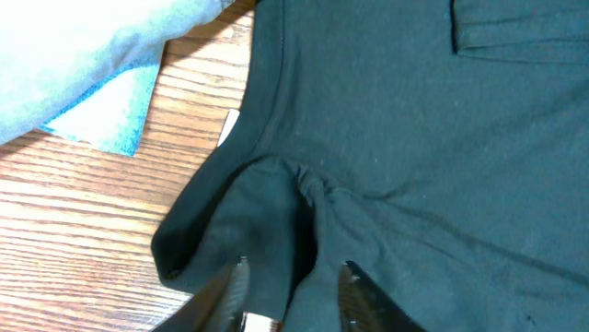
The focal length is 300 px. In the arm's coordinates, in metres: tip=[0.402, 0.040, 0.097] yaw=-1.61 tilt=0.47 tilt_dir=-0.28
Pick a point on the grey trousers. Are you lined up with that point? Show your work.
Grey trousers: at (83, 64)
Where the gripper would land: (274, 218)
Offset right in the image ~ -0.089 m
Offset up in the image ~ 0.078 m
Image right, in the arm's axes = (cos(yaw), sin(yaw)) = (cos(-1.61), sin(-1.61)) = (-0.039, -0.999)
Image up, in the arm's axes = (-sin(yaw), cos(yaw)) = (0.999, -0.039)
Move = offset right * image right + offset up * image up = -0.089 * (-0.039, -0.999) + 0.078 * (0.999, -0.039) = (0.081, 0.086) m
Target = tip + move = (0.402, 0.040) + (0.081, 0.086) = (0.483, 0.126) m
Distance to move = sqrt(0.081**2 + 0.086**2) = 0.118 m
Lined up (within 0.02 m)? 0.118 >= 0.02, so no
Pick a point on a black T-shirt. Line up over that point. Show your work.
Black T-shirt: at (415, 138)
Where the gripper would land: (274, 218)
Offset right in the image ~ 0.098 m
Offset up in the image ~ 0.055 m
Image right, in the arm's axes = (cos(yaw), sin(yaw)) = (cos(-1.61), sin(-1.61)) = (-0.039, -0.999)
Image up, in the arm's axes = (-sin(yaw), cos(yaw)) = (0.999, -0.039)
Move = offset right * image right + offset up * image up = 0.098 * (-0.039, -0.999) + 0.055 * (0.999, -0.039) = (0.051, -0.100) m
Target = tip + move = (0.402, 0.040) + (0.051, -0.100) = (0.453, -0.060) m
Distance to move = sqrt(0.051**2 + (-0.100)**2) = 0.112 m
Lined up before the move (within 0.02 m)? 0.112 >= 0.02, so no
